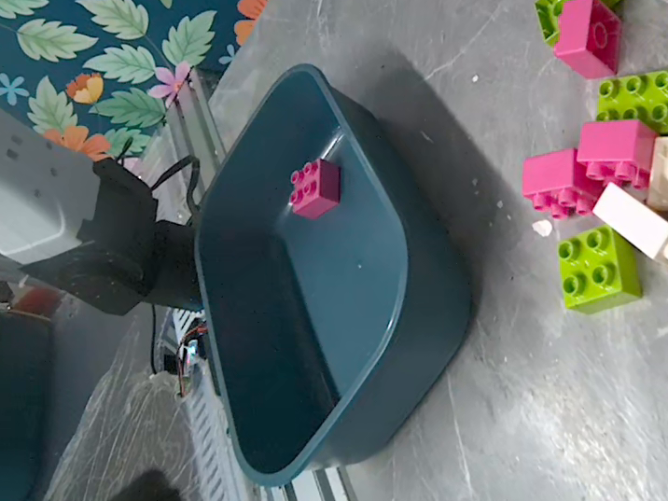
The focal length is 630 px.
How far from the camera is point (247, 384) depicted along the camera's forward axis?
1.412ft

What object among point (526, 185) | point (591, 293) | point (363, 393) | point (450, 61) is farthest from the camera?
point (450, 61)

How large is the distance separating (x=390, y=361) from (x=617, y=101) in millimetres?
169

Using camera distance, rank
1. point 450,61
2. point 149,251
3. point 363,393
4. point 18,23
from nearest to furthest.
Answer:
point 363,393 → point 450,61 → point 149,251 → point 18,23

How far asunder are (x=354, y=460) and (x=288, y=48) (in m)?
0.38

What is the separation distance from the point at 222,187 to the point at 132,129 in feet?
1.29

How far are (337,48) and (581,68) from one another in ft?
0.93

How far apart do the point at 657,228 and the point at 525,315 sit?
0.327ft

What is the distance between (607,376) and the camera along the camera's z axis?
0.28m

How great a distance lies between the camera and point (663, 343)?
0.26 m

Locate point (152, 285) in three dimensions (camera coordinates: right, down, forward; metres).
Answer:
(-0.132, 0.021, 0.539)

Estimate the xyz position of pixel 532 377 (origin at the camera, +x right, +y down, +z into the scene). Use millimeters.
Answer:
(102, 61, 319)

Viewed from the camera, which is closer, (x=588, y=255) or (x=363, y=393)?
(x=588, y=255)

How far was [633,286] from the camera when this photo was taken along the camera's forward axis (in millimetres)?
273

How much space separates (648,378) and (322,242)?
10.87 inches

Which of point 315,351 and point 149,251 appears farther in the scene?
point 149,251

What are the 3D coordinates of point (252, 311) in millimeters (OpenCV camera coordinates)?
(-52, 37, 484)

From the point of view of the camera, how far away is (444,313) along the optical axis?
0.34 m

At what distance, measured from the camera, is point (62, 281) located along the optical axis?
0.49 metres

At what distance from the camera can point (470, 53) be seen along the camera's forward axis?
408 mm

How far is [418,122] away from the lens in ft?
1.43

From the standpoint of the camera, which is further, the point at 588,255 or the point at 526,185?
the point at 526,185

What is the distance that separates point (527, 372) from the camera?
12.68 inches
